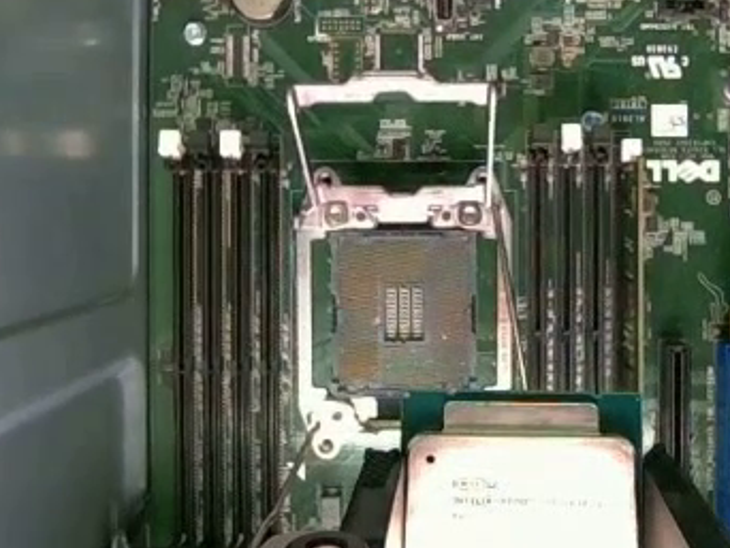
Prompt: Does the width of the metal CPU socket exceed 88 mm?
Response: no

